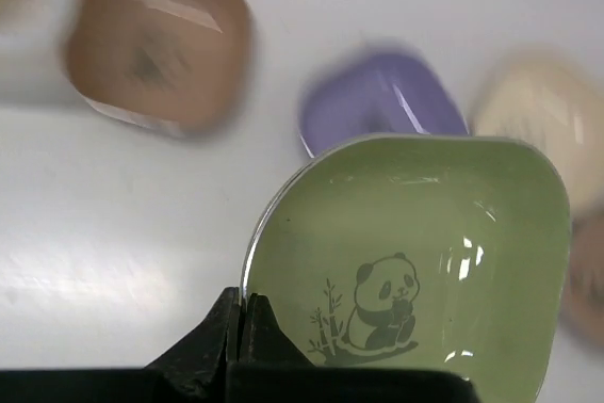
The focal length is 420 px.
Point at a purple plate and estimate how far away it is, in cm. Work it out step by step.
Location: (387, 92)
Edges: (302, 109), (444, 89)
Span in pixels = √((444 - 302)² + (109 - 89)²) = 143 px
Real span ≈ 13.5 cm
Distance = focal length · real span / span in pixels = 420 · 13.5 / 143 = 39.7 cm
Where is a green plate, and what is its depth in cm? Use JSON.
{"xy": [413, 252], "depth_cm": 17.5}
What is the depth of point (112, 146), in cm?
35.1
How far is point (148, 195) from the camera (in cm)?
35.2
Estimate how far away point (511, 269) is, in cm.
18.4
